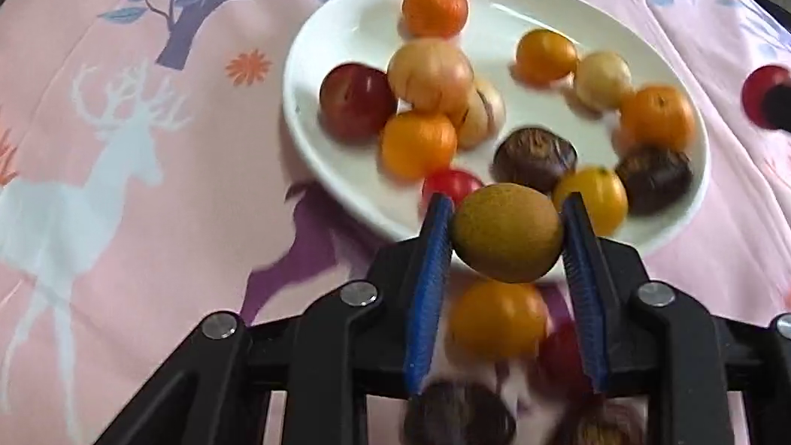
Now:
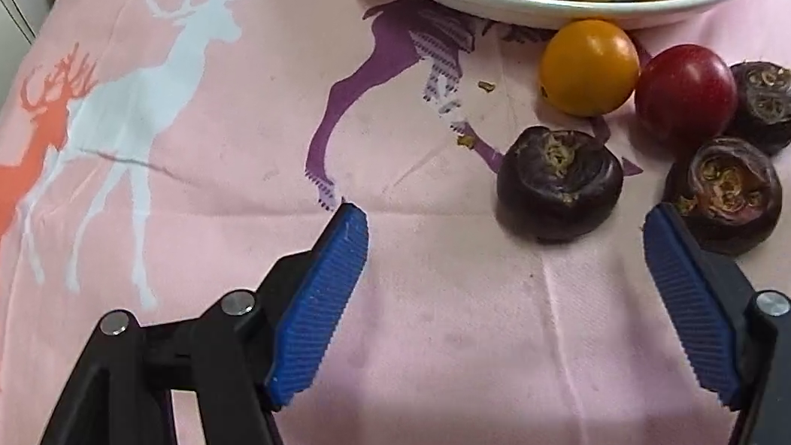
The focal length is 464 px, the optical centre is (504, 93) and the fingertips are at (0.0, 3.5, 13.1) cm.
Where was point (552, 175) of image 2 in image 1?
[452, 428]
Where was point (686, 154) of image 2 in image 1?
[575, 410]
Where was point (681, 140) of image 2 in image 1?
[573, 398]
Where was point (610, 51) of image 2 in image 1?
[522, 311]
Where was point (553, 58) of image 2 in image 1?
[467, 312]
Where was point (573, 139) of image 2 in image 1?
[474, 395]
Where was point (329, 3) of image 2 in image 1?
[253, 163]
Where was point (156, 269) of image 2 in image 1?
[88, 429]
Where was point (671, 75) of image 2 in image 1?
[573, 345]
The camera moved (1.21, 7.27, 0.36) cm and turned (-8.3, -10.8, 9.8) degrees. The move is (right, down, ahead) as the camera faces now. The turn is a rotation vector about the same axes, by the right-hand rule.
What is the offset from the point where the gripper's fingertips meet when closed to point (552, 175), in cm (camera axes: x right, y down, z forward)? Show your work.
Match in image 1: (452, 428)
Lens distortion: too large to triangulate
Depth by eye ~ 14.3 cm
Right of the camera = (x - centre x) * depth / focal length = (552 - 504) * 14.3 / 464 = 1.5 cm
Down from the camera = (y - centre y) * depth / focal length = (175 - 93) * 14.3 / 464 = 2.5 cm
Offset = (right, down, depth) - fingertips = (1.5, 2.5, 14.3) - (0.0, 3.5, 13.1) = (1.5, -1.0, 1.2) cm
Between the fingers? maybe
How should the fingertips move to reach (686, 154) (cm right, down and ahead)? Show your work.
Match in image 1: (575, 410)
Lens distortion: too large to triangulate
Depth by eye ~ 15.0 cm
Right of the camera ~ 6.2 cm
Down from the camera ~ 2.1 cm
Offset = (right, down, depth) - fingertips = (6.2, 2.1, 15.0) - (0.0, 3.5, 13.1) = (6.2, -1.4, 1.9) cm
Between the fingers? no
